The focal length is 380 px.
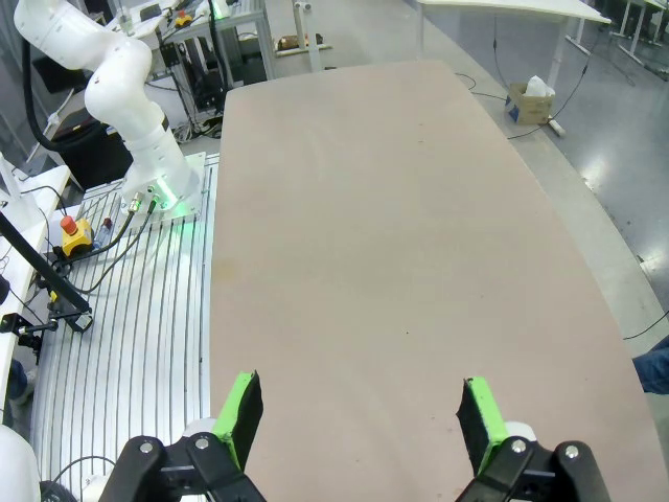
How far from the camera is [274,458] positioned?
0.41 meters

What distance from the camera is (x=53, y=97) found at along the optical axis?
348.5 cm

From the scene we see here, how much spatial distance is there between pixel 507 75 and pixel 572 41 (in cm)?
175.4

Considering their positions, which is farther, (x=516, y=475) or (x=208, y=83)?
(x=208, y=83)

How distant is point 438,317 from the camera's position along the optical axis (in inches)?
19.44

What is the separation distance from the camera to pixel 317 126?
771 mm

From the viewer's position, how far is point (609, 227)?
5.373 feet

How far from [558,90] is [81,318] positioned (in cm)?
345.6

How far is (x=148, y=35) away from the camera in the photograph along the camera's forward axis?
1.90 meters

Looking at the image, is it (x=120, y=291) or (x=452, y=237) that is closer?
(x=452, y=237)

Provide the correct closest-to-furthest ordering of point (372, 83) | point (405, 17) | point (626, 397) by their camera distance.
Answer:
point (626, 397)
point (372, 83)
point (405, 17)

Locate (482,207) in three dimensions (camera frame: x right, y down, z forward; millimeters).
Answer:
(254, -100, 598)

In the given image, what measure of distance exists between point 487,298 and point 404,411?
7.98 inches

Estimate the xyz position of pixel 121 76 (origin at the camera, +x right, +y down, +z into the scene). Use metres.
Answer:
(-0.406, -0.361, 0.563)

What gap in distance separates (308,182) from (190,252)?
0.32m

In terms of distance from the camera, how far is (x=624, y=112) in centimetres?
230.8

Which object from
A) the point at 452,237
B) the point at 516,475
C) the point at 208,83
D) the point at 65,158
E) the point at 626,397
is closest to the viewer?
the point at 516,475

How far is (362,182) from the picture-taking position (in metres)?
0.65

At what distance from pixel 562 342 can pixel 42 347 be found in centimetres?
104.3

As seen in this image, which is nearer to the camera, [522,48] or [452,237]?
[452,237]

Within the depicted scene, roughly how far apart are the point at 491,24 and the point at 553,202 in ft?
9.87

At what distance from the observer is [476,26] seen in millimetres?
3350

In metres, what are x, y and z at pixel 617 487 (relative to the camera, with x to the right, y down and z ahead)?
(0.369, 0.289, 0.316)
